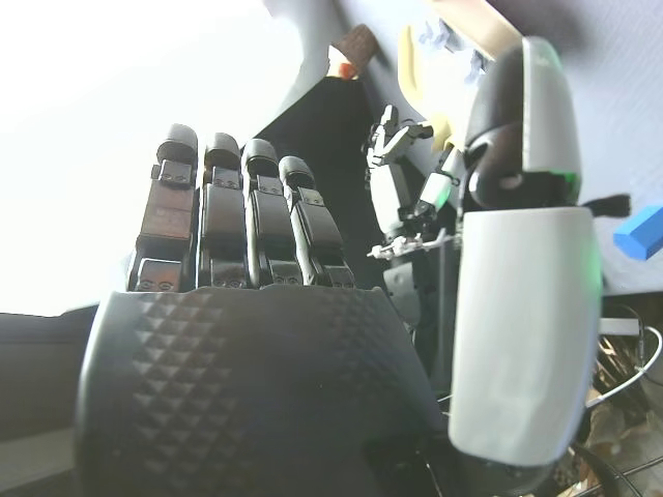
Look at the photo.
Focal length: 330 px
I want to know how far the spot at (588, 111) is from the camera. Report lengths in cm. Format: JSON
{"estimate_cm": 25.4}
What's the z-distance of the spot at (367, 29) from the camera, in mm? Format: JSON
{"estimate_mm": 478}
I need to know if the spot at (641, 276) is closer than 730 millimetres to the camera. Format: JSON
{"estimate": true}
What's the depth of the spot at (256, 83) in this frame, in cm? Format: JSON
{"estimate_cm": 56.0}
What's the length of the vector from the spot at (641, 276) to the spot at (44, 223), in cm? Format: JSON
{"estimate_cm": 85.1}
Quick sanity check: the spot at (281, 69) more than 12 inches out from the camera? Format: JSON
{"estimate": true}
